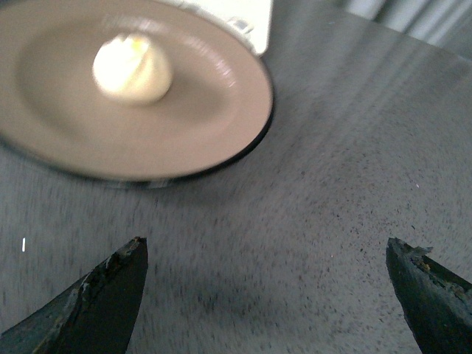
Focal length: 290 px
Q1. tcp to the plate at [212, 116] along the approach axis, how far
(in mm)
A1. 179 millimetres or so.

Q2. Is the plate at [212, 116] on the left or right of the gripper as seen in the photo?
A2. I'd say left.

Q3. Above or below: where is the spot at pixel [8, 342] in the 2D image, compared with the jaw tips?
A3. The spot at pixel [8, 342] appears below the jaw tips in the 2D image.

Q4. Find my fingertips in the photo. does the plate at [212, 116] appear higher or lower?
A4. The plate at [212, 116] is higher in the photo.

